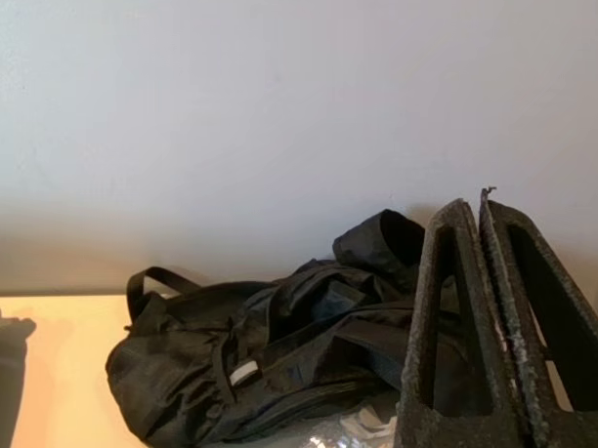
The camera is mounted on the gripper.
Input: Estimate, in the real 3D scene, the distance from point <494, 52> to point <329, 425>.
Output: 0.395 m
Input: Camera distance of point <87, 345>?
Output: 0.843 m
Input: How far away from the viewer does point <329, 425> sit?
Output: 0.629 m
Input: Estimate the distance from the camera to point <494, 52>.
Output: 0.557 m
Input: which one is more distant point <184, 244> or point <96, 30>
Output: point <184, 244>
